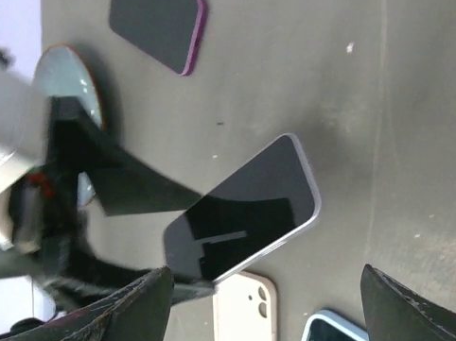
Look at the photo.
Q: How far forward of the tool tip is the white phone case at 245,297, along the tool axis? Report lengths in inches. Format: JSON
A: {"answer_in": 3.9}
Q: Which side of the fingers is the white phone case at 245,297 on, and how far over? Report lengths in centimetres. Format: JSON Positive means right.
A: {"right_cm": -2.6}
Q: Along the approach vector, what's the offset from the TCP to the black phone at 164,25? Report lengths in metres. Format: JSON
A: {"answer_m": 0.300}
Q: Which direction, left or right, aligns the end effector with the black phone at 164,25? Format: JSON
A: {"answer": "left"}
